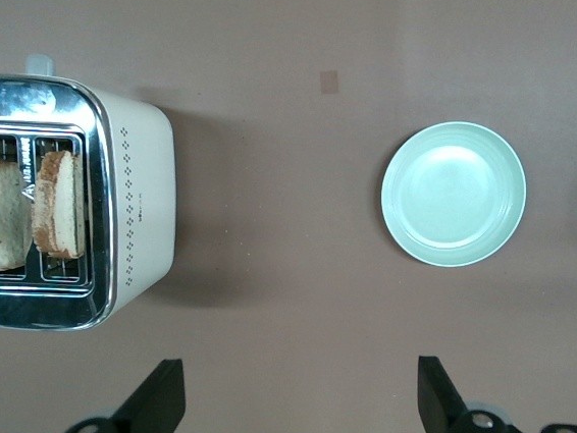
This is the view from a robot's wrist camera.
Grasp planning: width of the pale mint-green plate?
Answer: 20.0 cm.
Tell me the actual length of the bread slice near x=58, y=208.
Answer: 9.4 cm.
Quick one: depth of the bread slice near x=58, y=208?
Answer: 34.4 cm.
